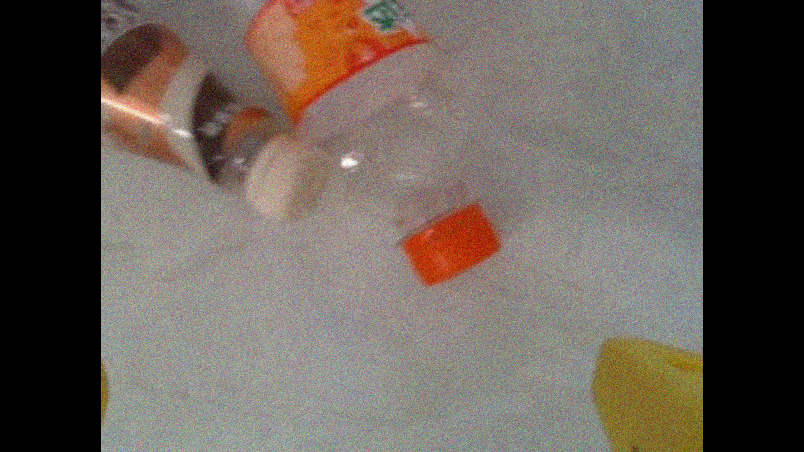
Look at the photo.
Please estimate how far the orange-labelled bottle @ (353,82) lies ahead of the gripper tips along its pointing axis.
9.5 centimeters

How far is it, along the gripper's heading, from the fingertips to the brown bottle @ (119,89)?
12.2 centimeters

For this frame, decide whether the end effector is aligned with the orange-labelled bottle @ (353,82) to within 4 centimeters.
yes

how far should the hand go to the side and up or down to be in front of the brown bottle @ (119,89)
left 8.5 centimeters; up 1.3 centimeters

